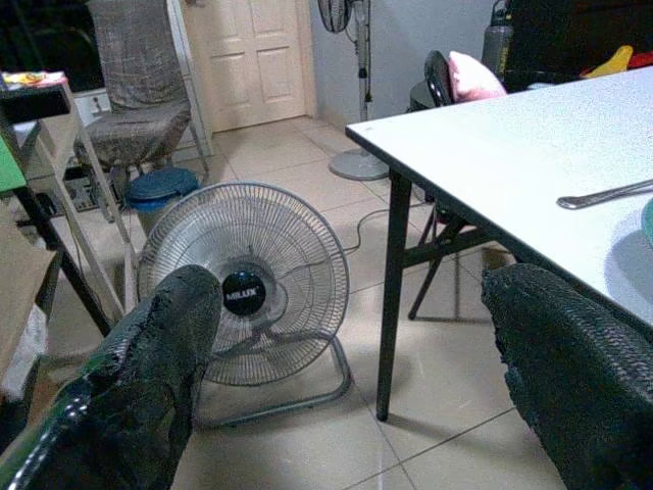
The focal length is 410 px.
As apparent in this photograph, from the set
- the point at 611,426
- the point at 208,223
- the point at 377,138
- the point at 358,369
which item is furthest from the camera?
the point at 358,369

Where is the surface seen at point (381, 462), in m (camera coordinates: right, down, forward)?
(0.113, 0.457, 0.850)

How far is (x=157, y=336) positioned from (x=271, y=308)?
793mm

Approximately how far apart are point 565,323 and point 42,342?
59.1 centimetres

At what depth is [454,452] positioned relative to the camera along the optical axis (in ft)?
2.807

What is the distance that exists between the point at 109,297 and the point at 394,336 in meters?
0.637

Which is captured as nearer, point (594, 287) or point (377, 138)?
point (594, 287)

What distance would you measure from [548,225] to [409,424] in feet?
2.264

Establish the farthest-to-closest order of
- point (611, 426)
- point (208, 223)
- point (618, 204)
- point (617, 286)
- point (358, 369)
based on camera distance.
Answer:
point (358, 369) > point (208, 223) > point (618, 204) > point (617, 286) > point (611, 426)

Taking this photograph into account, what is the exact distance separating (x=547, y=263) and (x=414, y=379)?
0.746 m

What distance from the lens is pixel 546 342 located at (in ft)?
0.247

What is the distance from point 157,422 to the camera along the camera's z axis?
0.066m

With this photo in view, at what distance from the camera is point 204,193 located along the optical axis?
31.95 inches

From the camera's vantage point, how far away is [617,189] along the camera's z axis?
0.388m

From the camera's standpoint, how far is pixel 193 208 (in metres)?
0.818

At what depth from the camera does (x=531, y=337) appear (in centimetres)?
8.0

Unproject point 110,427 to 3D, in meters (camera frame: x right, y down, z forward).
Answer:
(-0.030, 0.026, 0.058)

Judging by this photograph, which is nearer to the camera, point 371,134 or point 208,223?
point 371,134

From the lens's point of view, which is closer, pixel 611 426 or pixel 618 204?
pixel 611 426

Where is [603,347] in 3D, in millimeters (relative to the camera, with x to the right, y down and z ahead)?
(43, 16, 64)

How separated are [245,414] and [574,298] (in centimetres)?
97.5

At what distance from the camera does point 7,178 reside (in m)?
0.477

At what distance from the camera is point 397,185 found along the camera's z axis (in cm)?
61.5
